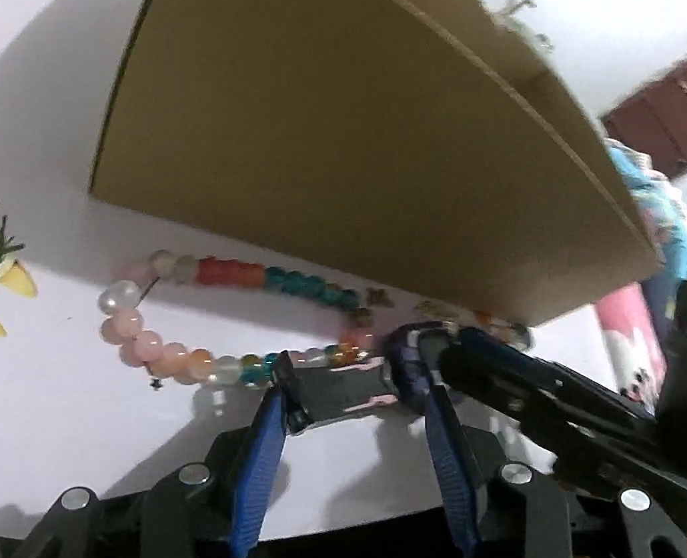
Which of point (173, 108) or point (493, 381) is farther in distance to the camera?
point (493, 381)

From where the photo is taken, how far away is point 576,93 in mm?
2400

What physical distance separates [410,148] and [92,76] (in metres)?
0.143

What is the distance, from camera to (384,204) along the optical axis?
0.146 metres

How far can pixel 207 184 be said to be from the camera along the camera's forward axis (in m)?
0.128

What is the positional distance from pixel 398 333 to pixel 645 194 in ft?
2.337

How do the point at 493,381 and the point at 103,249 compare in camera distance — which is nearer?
the point at 103,249

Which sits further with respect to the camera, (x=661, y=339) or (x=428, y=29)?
(x=661, y=339)

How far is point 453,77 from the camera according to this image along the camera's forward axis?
9.8cm

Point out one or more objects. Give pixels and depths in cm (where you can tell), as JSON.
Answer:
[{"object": "box", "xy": [356, 139], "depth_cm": 11.7}, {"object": "buckle strap", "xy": [341, 397], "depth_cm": 14.7}, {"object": "multicoloured bead bracelet", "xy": [143, 333]}]

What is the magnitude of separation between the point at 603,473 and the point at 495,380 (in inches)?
2.35

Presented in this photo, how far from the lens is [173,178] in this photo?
12.4cm

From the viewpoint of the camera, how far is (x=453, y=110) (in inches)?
4.25

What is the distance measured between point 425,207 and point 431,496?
0.124 meters

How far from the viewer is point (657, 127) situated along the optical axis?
2162 millimetres

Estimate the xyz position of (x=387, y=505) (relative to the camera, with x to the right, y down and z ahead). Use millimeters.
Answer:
(17, 90, 144)

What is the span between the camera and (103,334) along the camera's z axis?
10.9 centimetres

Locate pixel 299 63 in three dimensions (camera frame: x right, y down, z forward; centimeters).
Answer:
(-1.1, -5.5, 9.3)
